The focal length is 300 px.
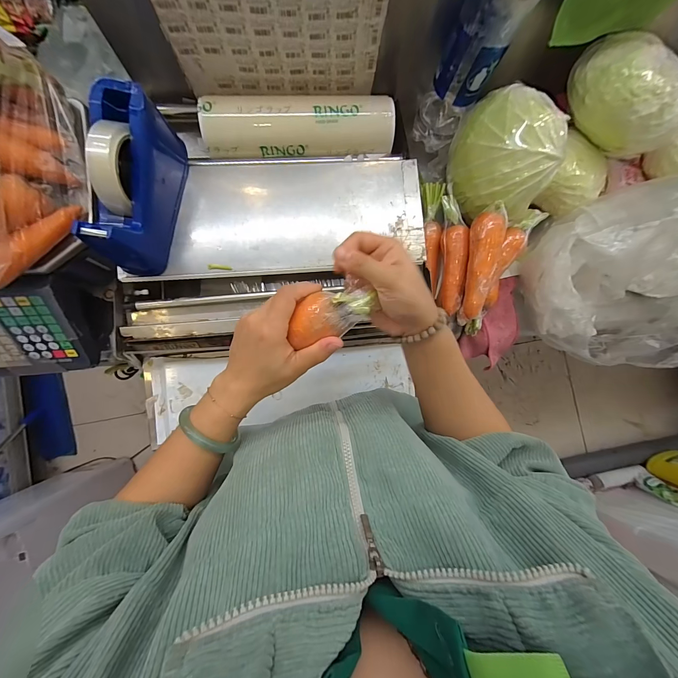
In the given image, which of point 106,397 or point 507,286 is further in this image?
point 106,397

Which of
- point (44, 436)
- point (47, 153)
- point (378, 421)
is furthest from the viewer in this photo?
point (44, 436)

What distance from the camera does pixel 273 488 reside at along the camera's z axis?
23.7 cm

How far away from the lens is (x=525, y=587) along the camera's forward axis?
0.152 metres

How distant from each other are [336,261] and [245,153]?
356mm

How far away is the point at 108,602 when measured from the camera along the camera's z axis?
8.00 inches

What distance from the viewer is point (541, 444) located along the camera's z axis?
31.0cm

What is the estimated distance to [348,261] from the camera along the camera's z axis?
27.1 cm

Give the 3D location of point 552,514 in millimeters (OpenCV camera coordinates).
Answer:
(163, 134, 227)

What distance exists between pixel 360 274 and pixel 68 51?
5.117 feet

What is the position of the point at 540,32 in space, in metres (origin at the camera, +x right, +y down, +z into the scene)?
(0.341, -0.520, 0.503)

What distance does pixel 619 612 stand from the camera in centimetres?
13.5

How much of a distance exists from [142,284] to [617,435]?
191.5 centimetres

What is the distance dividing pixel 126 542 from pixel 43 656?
68mm

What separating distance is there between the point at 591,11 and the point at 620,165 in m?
0.300

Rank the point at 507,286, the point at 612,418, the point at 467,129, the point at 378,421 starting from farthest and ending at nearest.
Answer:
the point at 612,418 > the point at 507,286 > the point at 467,129 > the point at 378,421

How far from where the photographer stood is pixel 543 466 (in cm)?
29.7

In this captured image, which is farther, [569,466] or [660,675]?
[569,466]

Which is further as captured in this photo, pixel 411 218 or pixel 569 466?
pixel 569 466

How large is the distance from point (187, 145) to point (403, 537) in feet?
2.246

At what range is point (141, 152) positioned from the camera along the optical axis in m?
0.364

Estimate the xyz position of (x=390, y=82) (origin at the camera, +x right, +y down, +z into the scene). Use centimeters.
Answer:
(9.5, -46.7, 54.1)

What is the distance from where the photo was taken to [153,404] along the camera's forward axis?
1.571 ft
